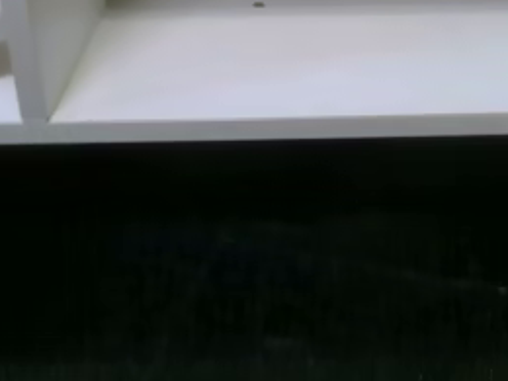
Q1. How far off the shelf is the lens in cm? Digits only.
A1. 16.5

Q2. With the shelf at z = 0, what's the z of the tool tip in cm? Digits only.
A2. 8.9

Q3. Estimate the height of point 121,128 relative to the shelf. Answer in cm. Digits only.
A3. 0.0

